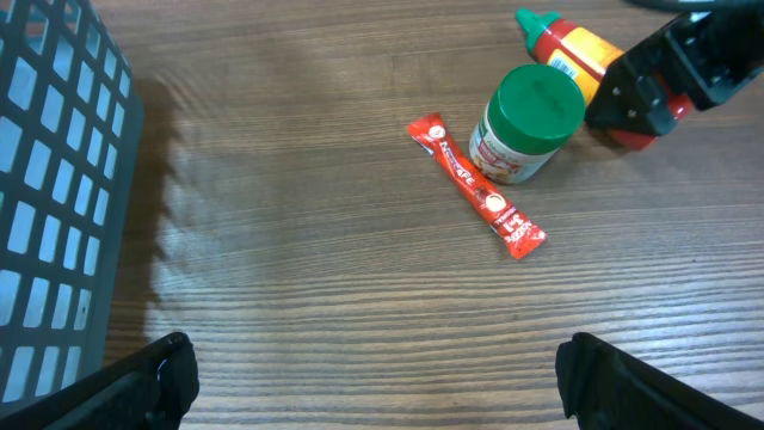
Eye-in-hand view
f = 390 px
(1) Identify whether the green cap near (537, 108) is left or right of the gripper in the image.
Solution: Right, as far as I can tell.
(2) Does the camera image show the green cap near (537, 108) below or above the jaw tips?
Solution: The green cap near (537, 108) appears above the jaw tips in the camera image.
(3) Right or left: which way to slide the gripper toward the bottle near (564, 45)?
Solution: I'd say right.
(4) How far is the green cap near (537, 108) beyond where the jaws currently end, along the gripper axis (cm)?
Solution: 21.7 cm in the pointing direction.
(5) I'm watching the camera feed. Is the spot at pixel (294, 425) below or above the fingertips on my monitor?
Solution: The spot at pixel (294, 425) appears below the fingertips in the image.
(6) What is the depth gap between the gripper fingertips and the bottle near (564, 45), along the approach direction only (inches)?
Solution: 12.6 in.
